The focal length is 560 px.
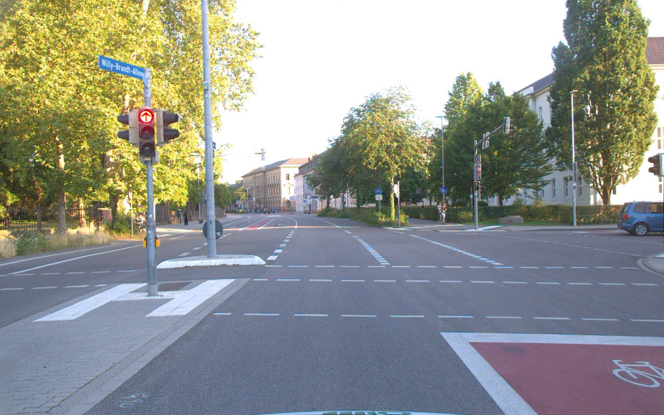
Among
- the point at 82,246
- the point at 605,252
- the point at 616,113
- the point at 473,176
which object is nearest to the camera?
the point at 605,252

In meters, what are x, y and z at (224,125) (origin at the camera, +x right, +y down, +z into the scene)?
(-7.99, -5.31, 39.37)

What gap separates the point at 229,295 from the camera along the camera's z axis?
977 cm

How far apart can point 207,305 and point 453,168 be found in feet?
131

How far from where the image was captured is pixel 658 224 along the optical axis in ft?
88.4

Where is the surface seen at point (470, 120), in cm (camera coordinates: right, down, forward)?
(1102, -663, 4641)

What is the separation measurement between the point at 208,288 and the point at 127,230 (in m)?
28.0

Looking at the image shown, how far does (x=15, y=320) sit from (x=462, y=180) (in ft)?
138

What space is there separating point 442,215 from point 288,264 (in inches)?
1210

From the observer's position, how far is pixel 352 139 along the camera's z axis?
4257cm

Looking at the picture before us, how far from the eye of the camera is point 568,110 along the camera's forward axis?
137 ft

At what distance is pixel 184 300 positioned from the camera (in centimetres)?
938

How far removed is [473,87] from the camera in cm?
5453

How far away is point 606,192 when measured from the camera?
139 feet

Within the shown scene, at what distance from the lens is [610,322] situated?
307 inches

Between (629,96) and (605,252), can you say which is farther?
(629,96)

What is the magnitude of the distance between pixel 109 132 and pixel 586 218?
3062cm

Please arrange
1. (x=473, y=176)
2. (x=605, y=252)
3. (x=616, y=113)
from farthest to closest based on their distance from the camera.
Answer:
(x=473, y=176) > (x=616, y=113) > (x=605, y=252)

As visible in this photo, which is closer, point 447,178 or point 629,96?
point 629,96

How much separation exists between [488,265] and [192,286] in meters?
8.18

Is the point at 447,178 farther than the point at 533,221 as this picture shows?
Yes

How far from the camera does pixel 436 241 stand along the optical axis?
2469cm

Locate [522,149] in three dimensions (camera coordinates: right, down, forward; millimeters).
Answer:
(14905, -4202, 44900)
